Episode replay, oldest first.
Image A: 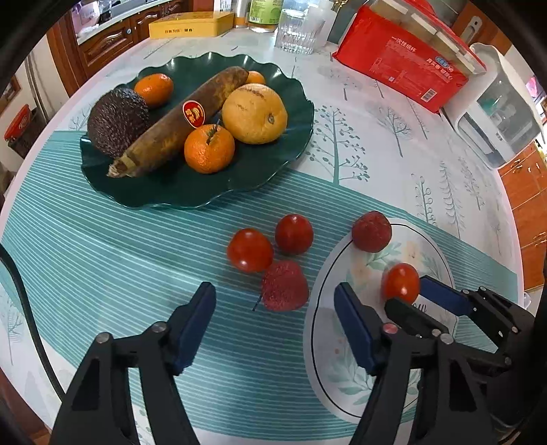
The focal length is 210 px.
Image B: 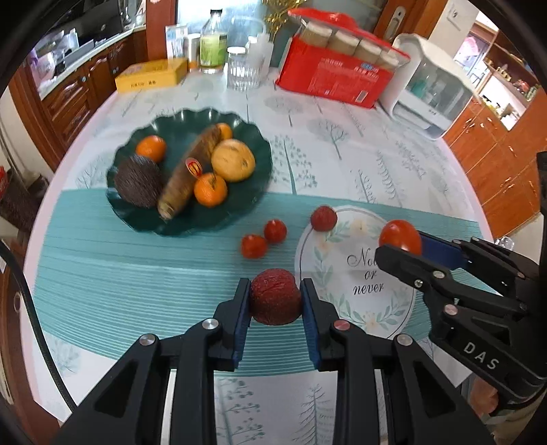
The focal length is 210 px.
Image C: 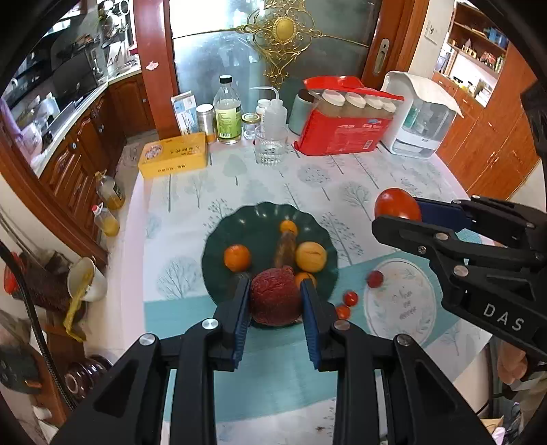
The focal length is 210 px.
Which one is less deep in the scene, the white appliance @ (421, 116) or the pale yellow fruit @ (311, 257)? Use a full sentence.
The white appliance @ (421, 116) and the pale yellow fruit @ (311, 257) differ in depth, and the closer of them is the pale yellow fruit.
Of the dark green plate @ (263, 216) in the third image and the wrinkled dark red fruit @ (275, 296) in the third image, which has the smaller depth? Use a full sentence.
Of the dark green plate @ (263, 216) in the third image and the wrinkled dark red fruit @ (275, 296) in the third image, the shallower in depth is the wrinkled dark red fruit.
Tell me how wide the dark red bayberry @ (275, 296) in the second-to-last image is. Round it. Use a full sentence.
Measured across, the dark red bayberry @ (275, 296) in the second-to-last image comes to 0.03m.
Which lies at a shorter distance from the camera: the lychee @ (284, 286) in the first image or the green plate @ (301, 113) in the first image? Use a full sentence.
Looking at the lychee @ (284, 286) in the first image and the green plate @ (301, 113) in the first image, the camera sits closer to the lychee.
